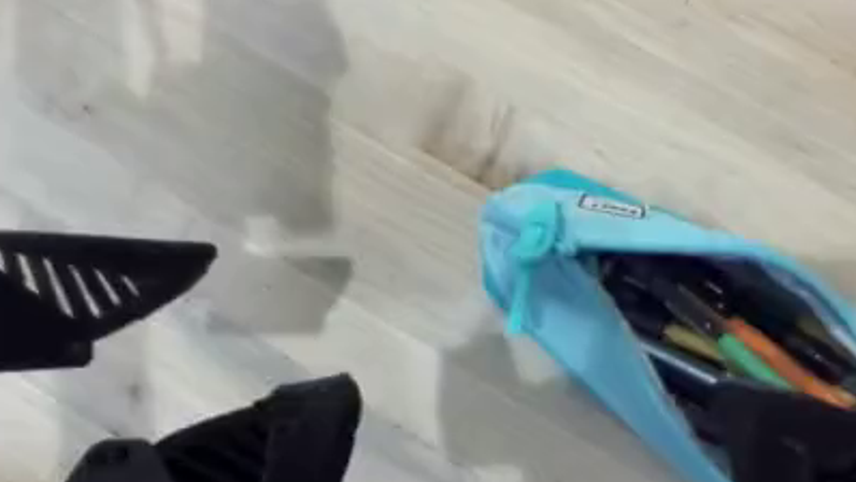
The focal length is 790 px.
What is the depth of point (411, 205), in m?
0.429
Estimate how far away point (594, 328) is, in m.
0.348
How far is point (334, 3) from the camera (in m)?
0.427
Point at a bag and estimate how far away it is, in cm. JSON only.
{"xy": [579, 242], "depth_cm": 32.7}
